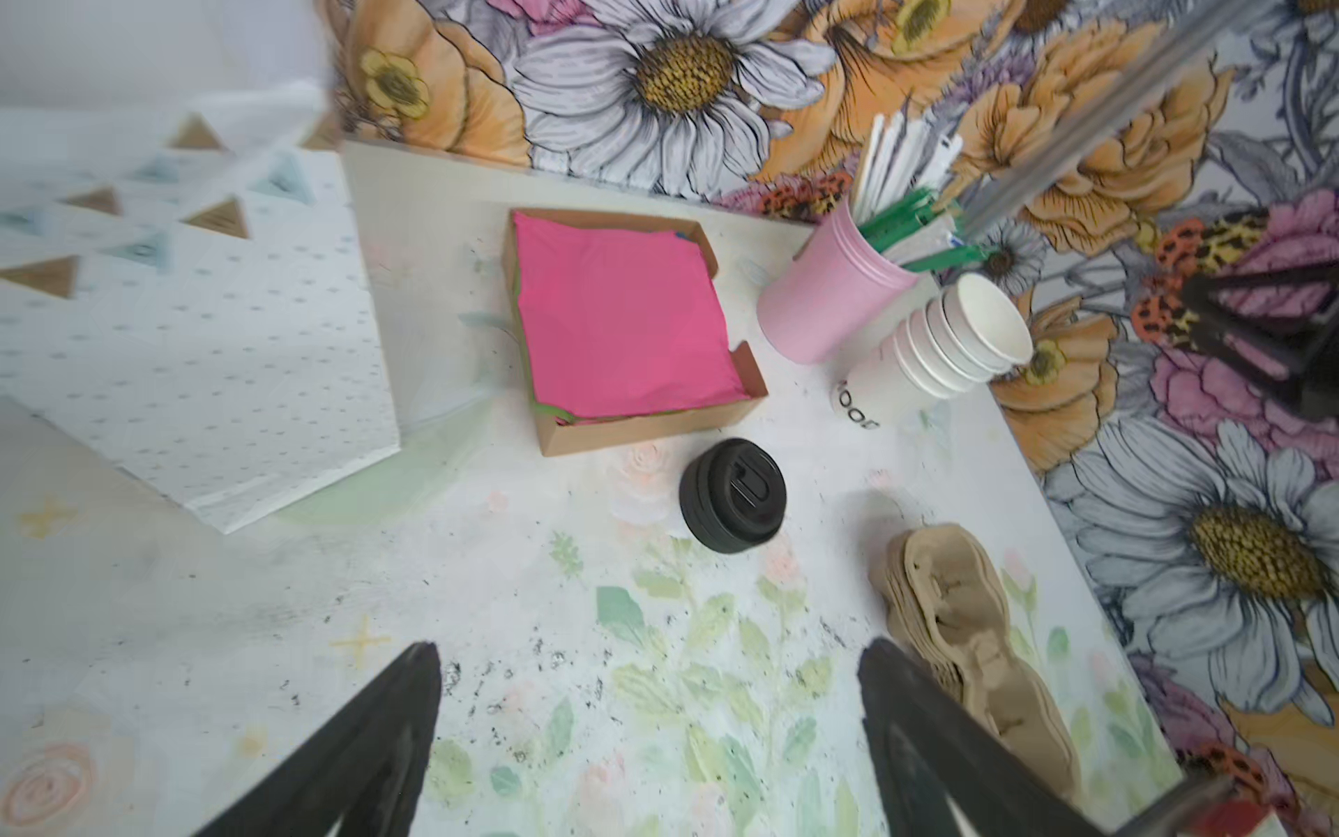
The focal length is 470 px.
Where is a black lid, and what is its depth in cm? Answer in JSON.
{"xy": [731, 496], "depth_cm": 38.7}
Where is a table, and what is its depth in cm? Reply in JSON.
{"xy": [217, 616], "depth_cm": 27.6}
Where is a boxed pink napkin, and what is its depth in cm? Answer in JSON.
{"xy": [624, 319], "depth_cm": 43.5}
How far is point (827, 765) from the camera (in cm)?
37.4
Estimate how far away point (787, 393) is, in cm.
53.7
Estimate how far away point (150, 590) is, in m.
0.270
